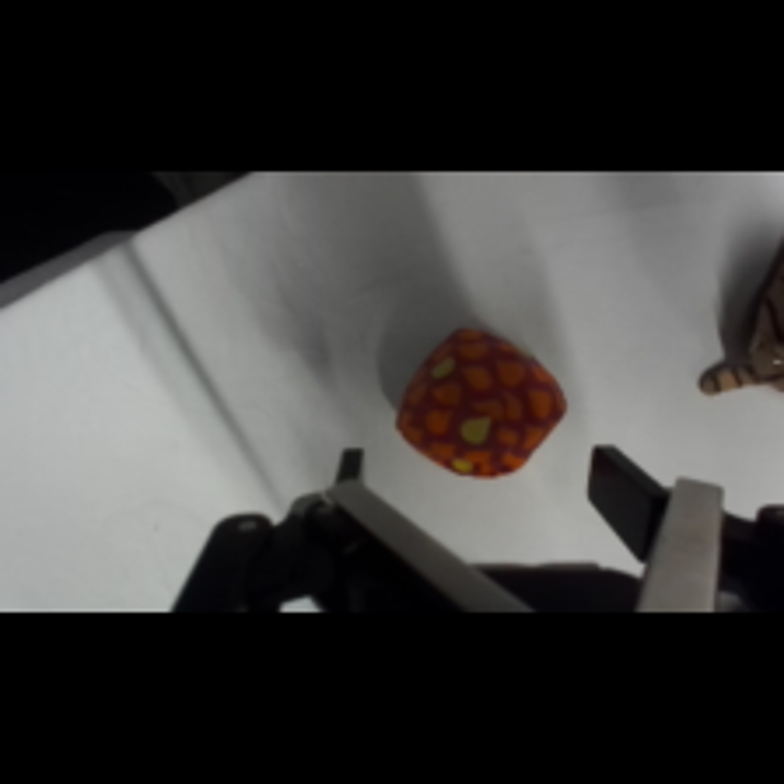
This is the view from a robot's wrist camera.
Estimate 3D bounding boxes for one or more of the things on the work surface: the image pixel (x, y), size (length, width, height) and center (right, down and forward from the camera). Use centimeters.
- orange patterned bean bag: [481, 404]; [5.6, 5.2, 5.8]; [3.4, 0.2, 18.5] cm

